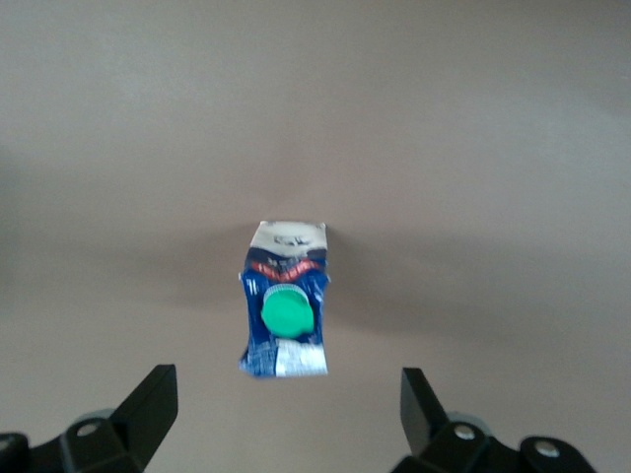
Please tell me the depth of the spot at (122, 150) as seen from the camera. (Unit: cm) 42 centimeters
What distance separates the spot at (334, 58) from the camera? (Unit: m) 0.40 meters
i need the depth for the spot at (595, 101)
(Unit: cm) 41 centimeters
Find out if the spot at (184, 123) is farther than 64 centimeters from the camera No
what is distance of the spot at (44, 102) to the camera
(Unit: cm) 41 centimeters
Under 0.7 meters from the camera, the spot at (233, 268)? Yes
